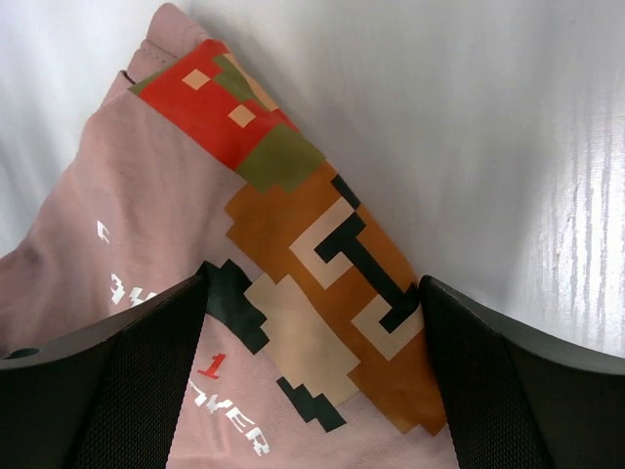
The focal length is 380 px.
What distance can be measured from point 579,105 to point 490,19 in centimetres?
4.2

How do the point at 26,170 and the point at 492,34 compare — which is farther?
the point at 26,170

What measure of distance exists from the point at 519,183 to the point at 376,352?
0.081 m

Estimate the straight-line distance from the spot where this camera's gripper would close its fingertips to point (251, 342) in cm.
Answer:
3.6

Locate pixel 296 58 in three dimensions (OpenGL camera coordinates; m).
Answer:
(-0.007, 0.073, -0.159)

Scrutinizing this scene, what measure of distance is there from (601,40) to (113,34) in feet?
0.697

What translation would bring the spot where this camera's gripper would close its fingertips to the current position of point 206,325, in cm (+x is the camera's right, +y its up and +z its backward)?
(-4.2, -2.1, -0.4)

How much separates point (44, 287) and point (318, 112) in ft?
0.613

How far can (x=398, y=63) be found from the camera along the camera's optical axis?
0.473 feet

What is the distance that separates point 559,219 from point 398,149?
0.212 ft

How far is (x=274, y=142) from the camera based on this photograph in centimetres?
14.5

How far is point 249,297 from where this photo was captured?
0.148 m

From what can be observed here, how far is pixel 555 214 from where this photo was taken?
0.451ft

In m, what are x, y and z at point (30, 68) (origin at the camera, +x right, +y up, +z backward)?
(-0.168, 0.097, -0.226)

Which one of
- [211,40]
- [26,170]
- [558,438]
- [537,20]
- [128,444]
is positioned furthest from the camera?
[26,170]

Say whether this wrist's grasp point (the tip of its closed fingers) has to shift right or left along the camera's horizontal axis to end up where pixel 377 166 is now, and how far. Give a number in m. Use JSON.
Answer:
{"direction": "right", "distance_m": 0.028}

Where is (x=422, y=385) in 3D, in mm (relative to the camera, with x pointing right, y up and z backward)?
(38, -53, -130)

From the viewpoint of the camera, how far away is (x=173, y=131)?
14.9cm

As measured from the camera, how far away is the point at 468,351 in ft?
0.328

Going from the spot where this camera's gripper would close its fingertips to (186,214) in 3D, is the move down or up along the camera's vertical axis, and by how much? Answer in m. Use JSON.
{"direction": "up", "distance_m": 0.024}

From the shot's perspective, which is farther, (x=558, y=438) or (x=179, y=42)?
(x=179, y=42)

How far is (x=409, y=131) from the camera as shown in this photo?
149mm

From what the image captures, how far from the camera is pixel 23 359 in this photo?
6.8cm

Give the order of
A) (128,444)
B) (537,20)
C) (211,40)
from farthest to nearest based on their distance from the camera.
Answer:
1. (211,40)
2. (537,20)
3. (128,444)

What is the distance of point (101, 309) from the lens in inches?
8.03

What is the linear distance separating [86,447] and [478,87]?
15.4cm
